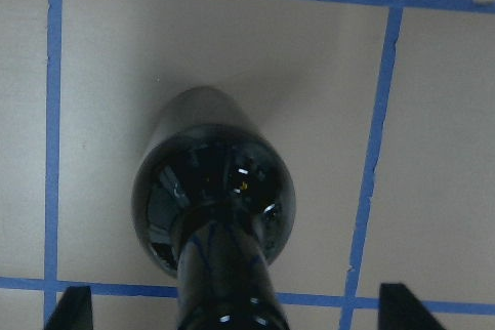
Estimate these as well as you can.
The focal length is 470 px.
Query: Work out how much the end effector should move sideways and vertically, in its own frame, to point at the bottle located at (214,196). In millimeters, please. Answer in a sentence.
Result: It's 5 millimeters to the left and 28 millimeters up in the gripper's frame.
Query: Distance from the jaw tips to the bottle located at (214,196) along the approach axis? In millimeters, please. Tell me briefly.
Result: Around 24 millimeters to go.
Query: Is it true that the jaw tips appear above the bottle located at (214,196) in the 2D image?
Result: No.
